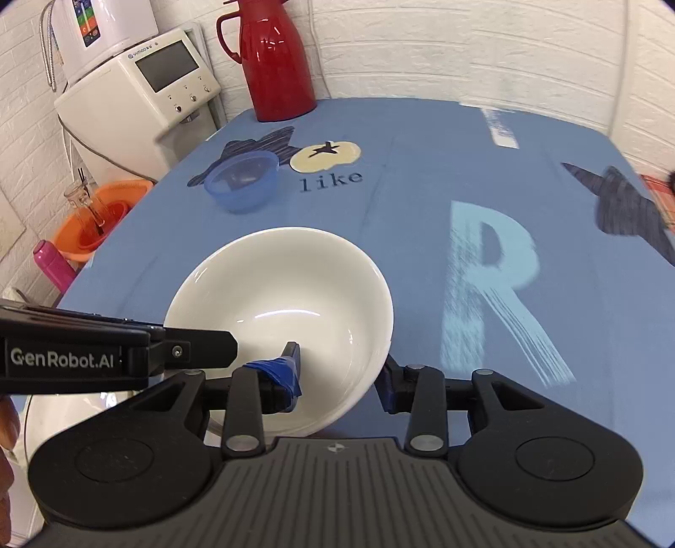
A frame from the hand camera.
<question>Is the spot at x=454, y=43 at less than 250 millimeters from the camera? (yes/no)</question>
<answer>no</answer>
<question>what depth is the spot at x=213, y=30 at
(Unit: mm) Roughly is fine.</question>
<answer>555 millimeters</answer>
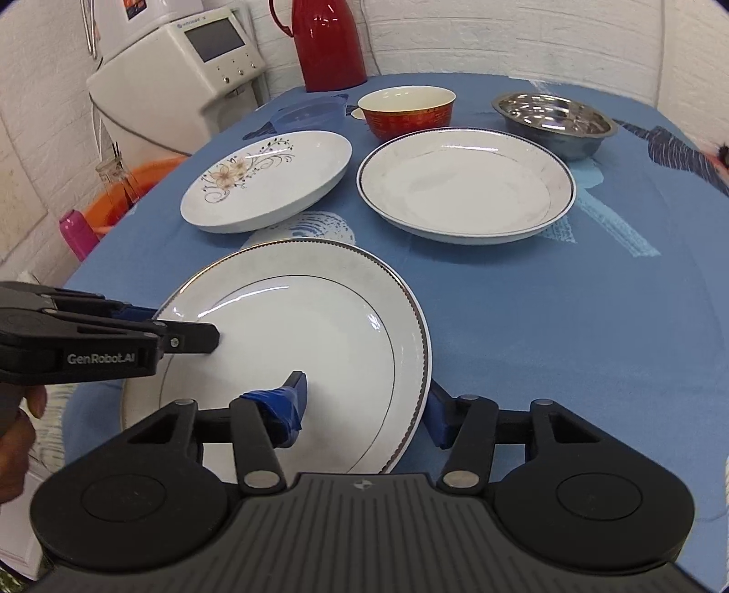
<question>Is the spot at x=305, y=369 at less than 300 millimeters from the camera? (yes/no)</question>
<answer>yes</answer>
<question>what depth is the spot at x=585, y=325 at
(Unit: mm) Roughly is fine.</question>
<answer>176 millimeters</answer>
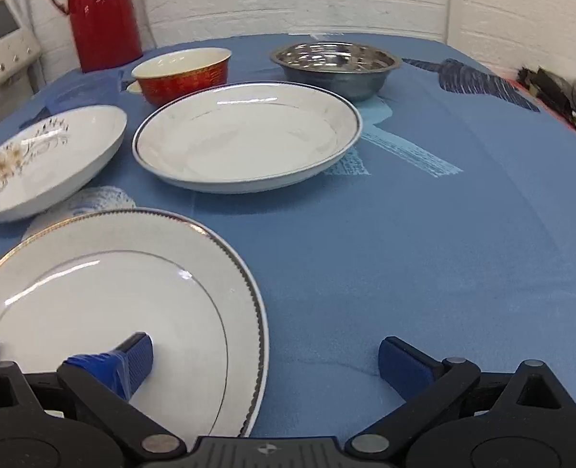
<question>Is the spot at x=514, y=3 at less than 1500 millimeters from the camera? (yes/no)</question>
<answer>yes</answer>
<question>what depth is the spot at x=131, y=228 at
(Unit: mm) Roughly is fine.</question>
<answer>188 millimeters</answer>
